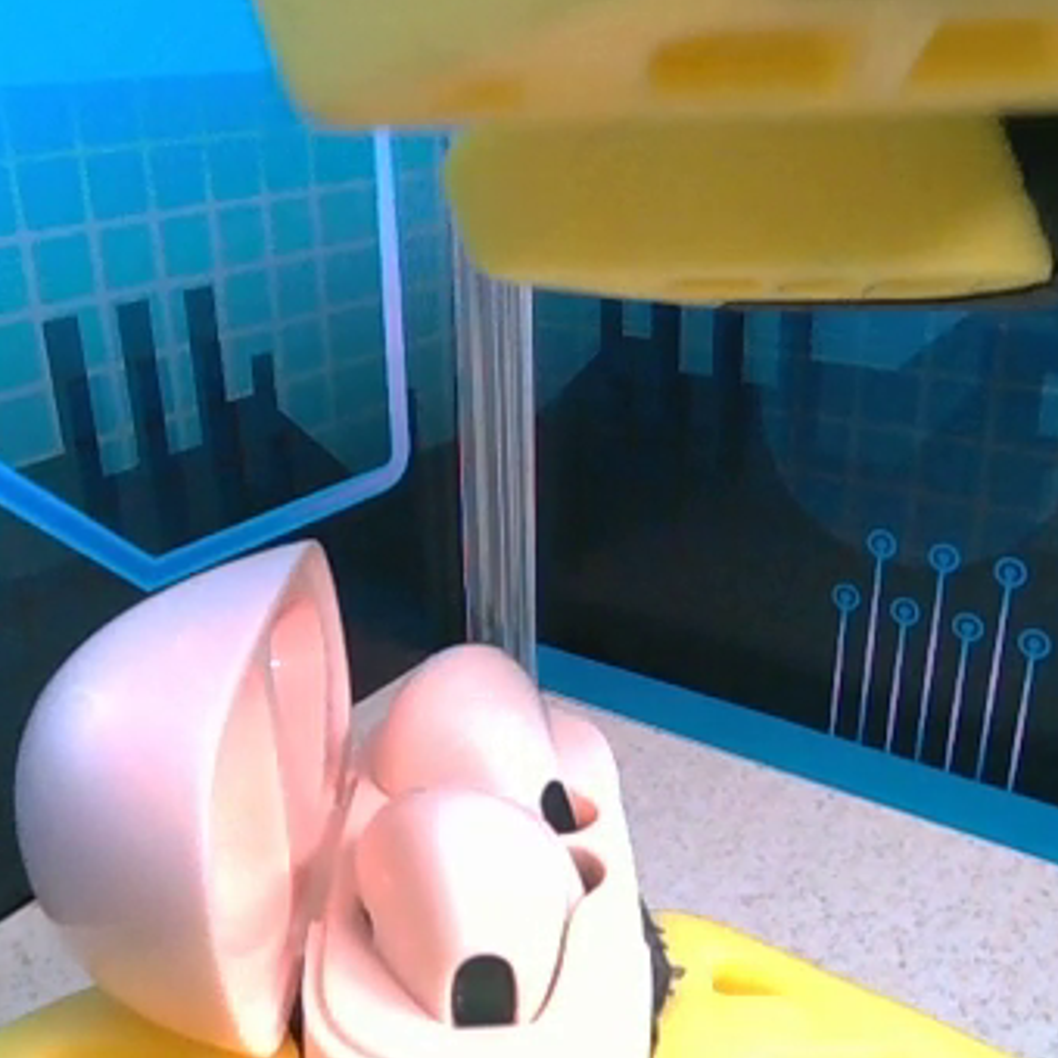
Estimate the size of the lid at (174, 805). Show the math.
Real size ≈ 2.9 cm
Opposite edges: (125, 1004), (236, 560)
Apparent size = √((236 - 125)² + (1004 - 560)²) = 458 px
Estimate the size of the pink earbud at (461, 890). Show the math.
Real size ≈ 1.2 cm
Opposite edges: (425, 1010), (490, 799)
Apparent size = √((490 - 425)² + (1010 - 799)²) = 221 px
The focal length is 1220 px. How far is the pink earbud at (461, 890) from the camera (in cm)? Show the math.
Distance from the camera = focal length × real size / apparent size = 1220 × 1.2 / 221 = 6.6 cm
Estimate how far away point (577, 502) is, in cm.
84.5
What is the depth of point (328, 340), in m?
0.729
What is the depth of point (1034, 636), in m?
0.671
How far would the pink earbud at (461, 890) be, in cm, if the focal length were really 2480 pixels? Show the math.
Distance from the camera = focal length × real size / apparent size = 2480 × 1.2 / 221 = 13.5 cm
